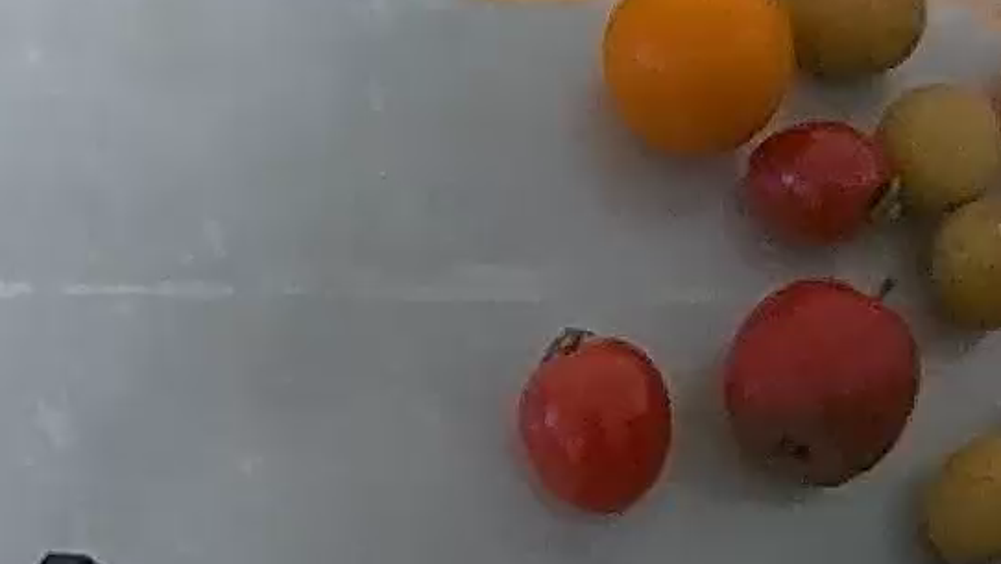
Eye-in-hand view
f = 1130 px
[INFO] the small red tomato at (593, 409) breadth: 24mm
